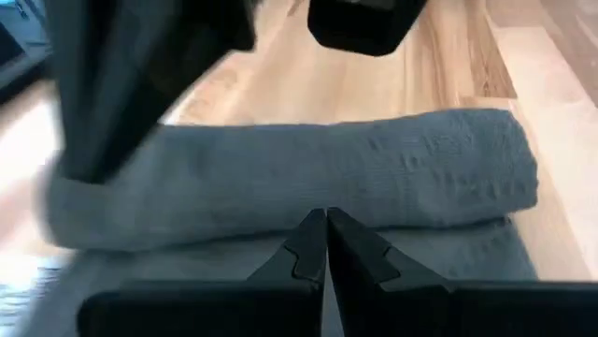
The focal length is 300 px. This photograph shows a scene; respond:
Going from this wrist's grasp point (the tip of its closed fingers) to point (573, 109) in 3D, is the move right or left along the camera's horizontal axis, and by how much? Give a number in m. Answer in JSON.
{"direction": "right", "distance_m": 0.185}

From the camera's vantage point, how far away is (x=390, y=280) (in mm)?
59

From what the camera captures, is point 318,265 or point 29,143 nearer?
point 318,265

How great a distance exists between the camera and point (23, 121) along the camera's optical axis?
0.260 meters

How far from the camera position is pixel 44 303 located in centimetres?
15.6

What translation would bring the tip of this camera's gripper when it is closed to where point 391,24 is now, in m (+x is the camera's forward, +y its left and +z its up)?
(0.003, -0.024, 0.074)

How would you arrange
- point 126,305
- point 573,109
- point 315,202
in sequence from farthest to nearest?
point 573,109 > point 315,202 > point 126,305

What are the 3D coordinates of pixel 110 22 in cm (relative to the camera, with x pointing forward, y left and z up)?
(8.6, 5.5, 4.3)

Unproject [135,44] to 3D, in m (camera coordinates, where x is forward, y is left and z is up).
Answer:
(0.089, 0.050, 0.038)

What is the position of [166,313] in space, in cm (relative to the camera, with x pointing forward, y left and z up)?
(3.4, 1.5, -1.6)

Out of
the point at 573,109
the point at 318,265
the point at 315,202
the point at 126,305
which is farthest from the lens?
the point at 573,109

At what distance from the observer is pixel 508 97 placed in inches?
9.05

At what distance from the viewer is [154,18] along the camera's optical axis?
0.292ft

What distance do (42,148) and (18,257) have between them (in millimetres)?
98

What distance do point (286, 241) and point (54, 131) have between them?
26.9 centimetres

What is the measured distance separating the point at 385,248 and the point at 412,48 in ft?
0.875

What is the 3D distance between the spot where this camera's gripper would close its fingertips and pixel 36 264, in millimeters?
176

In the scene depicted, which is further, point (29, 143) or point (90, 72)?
point (29, 143)

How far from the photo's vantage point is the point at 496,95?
23.3cm

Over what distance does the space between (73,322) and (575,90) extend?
0.356m

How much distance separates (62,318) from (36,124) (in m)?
0.187

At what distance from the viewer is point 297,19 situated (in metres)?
0.348

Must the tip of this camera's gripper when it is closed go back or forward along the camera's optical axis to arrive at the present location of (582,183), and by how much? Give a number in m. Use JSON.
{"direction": "forward", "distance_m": 0.068}

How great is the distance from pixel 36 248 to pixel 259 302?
0.212 meters

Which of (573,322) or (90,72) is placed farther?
(90,72)

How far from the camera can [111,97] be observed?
0.294 feet

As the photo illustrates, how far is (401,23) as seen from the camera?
0.112 metres
